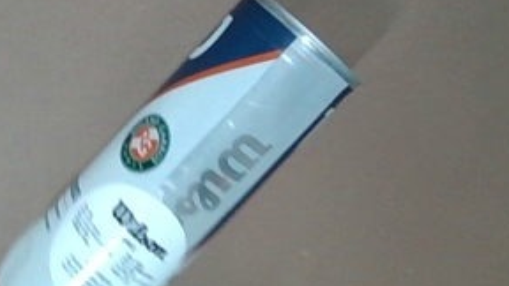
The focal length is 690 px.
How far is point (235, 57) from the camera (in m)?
0.324
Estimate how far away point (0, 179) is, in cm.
39.8
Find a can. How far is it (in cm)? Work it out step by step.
Location: (170, 203)
Endpoints: (115, 136), (216, 230)
Size in the image = sqrt((216 - 115)**2 + (230 - 136)**2) = 138 px
Actual size ~ 6.7 cm
Distance = focal length * actual size / size in the image = 690 * 6.7 / 138 = 33.5 cm
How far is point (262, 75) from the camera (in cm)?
31.8
